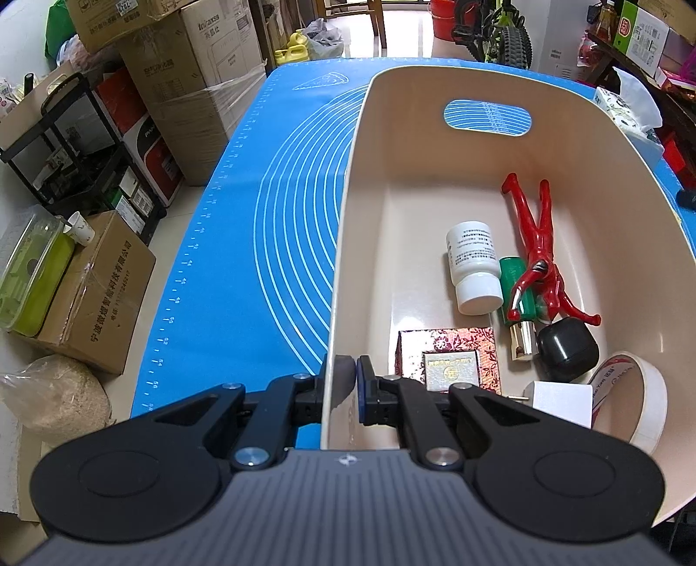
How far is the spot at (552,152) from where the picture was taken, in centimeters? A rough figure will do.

It's about 24 centimeters away.

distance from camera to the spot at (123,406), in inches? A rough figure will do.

26 inches from the camera.

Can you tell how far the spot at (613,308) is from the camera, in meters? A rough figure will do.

I'd say 0.19 meters.

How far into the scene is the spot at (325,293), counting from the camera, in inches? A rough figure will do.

Maybe 10 inches.

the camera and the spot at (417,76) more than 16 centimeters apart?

yes

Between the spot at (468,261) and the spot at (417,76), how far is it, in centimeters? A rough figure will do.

About 15 centimeters apart.

